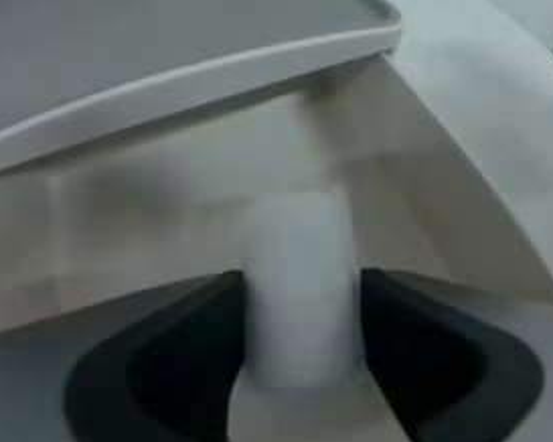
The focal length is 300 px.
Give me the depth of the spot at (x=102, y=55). Close to 90 millimeters.
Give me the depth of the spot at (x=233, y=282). Close to 98 millimeters.
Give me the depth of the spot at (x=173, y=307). Close to 79 millimeters.
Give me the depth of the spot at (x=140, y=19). Close to 99 millimeters.
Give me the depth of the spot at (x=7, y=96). Close to 82 millimeters.
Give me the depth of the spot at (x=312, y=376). Close to 99 millimeters.
